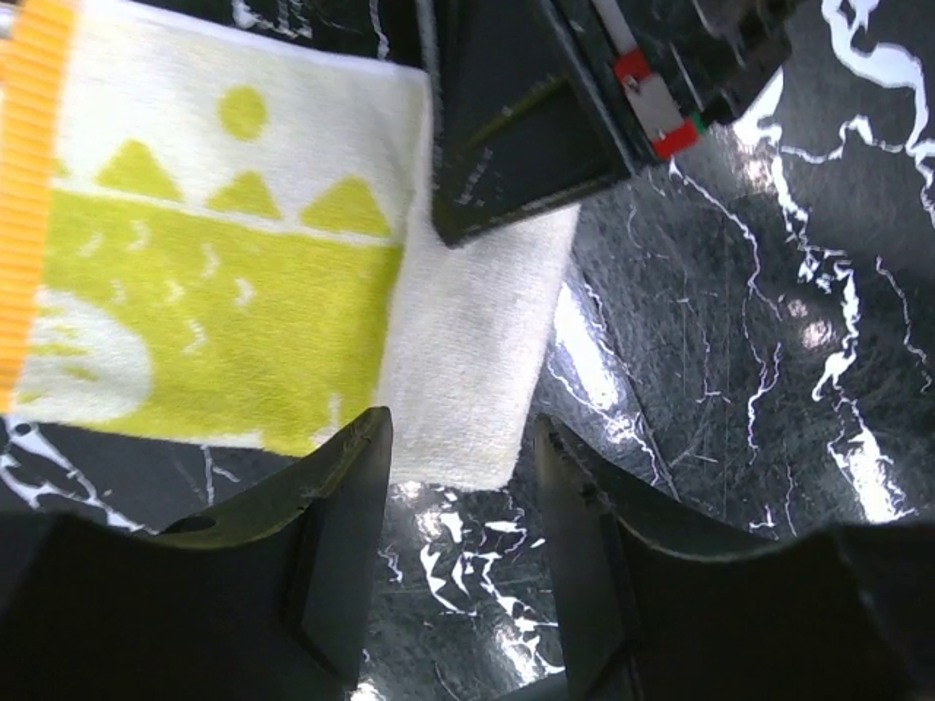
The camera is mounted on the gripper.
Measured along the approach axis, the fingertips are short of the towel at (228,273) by 6 centimetres.
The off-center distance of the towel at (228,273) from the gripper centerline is 8 centimetres to the left.
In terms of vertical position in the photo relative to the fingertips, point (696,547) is further down.
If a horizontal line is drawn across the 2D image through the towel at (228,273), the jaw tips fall below it.
